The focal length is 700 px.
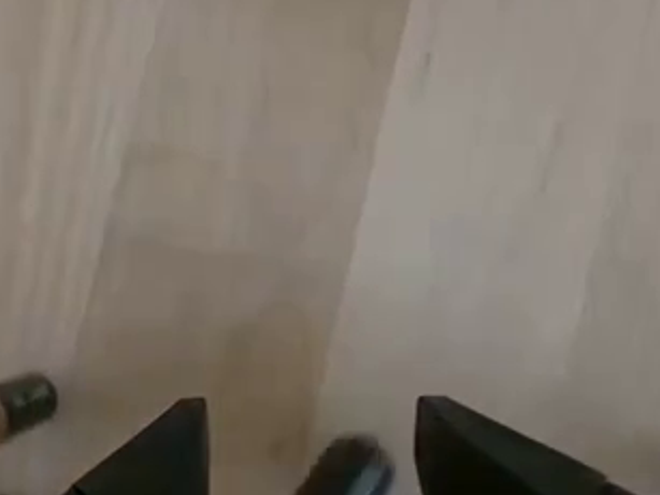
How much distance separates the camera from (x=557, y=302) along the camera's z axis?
0.142m

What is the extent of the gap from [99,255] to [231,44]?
4.8 centimetres

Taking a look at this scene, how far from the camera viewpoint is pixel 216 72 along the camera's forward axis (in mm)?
137

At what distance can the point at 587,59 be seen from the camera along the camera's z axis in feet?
0.484

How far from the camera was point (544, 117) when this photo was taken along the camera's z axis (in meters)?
0.145

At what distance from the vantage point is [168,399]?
0.425 ft

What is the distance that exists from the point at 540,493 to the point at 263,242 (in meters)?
0.076

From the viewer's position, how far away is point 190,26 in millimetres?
137

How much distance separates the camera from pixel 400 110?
141mm

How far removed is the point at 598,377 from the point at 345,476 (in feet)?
0.178

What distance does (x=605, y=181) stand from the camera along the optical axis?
14.5cm

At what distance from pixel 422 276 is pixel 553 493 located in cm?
6.8

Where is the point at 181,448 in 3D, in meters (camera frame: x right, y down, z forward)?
(-0.018, 0.025, 0.083)

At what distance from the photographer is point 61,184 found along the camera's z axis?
0.131 m

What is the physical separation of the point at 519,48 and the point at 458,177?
0.028m

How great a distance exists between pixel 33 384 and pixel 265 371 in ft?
0.142

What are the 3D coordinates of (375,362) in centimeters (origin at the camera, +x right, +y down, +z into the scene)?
(0.8, 2.2, 13.6)

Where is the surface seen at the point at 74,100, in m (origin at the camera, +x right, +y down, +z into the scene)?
(-0.050, -0.029, 0.133)
